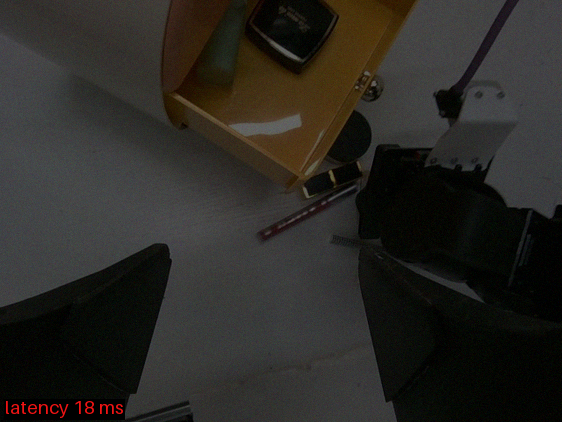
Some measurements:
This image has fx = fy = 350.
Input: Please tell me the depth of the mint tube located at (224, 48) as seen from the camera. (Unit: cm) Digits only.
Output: 28.0
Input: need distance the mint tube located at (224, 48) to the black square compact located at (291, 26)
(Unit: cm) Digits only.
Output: 6.7
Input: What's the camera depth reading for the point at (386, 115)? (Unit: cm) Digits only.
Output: 43.7
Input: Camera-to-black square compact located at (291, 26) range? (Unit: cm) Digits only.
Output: 30.1
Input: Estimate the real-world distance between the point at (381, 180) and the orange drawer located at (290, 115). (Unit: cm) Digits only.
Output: 10.2
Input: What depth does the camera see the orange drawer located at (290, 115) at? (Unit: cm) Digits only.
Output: 31.3
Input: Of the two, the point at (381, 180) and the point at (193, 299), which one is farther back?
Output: point at (193, 299)
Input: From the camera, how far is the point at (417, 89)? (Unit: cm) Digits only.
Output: 44.5
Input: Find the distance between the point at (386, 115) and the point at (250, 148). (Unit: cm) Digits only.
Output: 26.5
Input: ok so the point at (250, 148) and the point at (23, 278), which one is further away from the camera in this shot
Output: point at (23, 278)
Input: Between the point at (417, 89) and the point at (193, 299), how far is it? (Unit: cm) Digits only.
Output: 38.3
